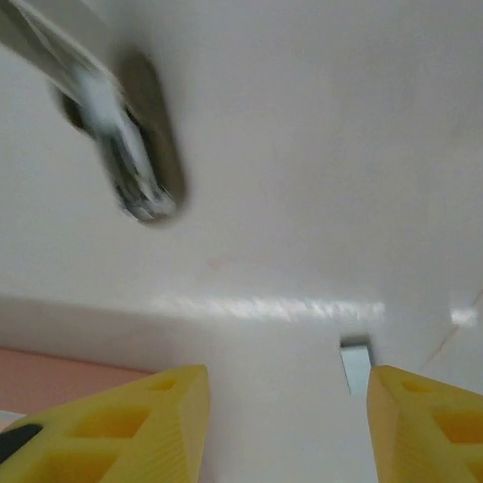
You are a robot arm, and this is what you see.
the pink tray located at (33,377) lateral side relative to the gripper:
Left
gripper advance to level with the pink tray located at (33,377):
7 cm
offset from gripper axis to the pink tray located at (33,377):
Left 12 cm, down 7 cm
